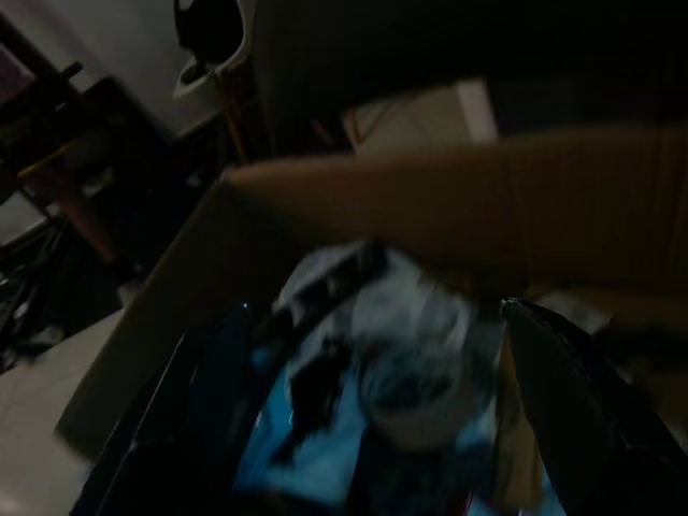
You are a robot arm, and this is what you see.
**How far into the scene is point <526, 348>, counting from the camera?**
Somewhere near 98 mm.

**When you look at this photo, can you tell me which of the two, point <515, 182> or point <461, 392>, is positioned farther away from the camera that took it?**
Point <515, 182> is deeper.

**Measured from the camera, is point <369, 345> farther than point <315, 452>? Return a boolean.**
True

